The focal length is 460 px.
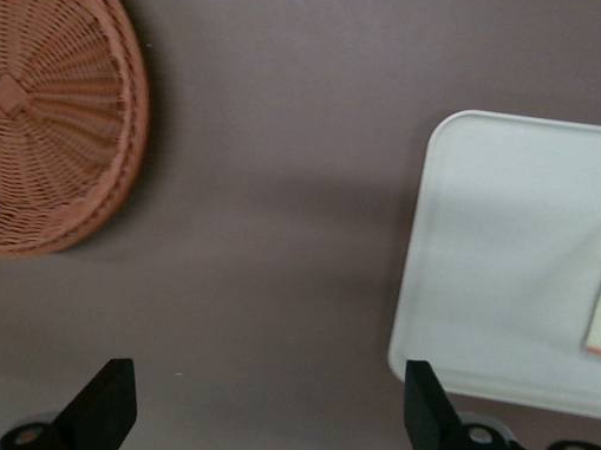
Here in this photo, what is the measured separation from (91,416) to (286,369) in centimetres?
37.1

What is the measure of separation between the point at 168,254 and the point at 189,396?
0.535 feet

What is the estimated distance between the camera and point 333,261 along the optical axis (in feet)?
1.427

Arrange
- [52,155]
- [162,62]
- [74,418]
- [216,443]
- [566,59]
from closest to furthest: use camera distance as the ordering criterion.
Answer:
[74,418]
[566,59]
[162,62]
[52,155]
[216,443]

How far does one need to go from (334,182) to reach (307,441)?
0.284 metres

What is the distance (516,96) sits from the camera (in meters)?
0.372

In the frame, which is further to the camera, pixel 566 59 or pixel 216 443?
pixel 216 443

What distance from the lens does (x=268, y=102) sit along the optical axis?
40.2cm

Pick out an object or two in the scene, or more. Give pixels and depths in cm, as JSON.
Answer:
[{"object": "tray", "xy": [494, 236], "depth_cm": 40.5}]

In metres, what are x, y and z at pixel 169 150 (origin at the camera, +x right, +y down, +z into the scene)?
(-0.122, -0.069, 0.427)

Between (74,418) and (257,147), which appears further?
(257,147)

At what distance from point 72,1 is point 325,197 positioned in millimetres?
278

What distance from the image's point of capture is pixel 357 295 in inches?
17.36

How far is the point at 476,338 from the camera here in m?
0.434

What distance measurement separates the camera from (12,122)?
43.2 centimetres

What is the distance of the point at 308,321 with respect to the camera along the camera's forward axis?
456 millimetres

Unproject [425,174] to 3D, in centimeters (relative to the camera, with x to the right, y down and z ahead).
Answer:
(10.9, -4.4, 39.6)

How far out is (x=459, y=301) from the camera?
426 mm
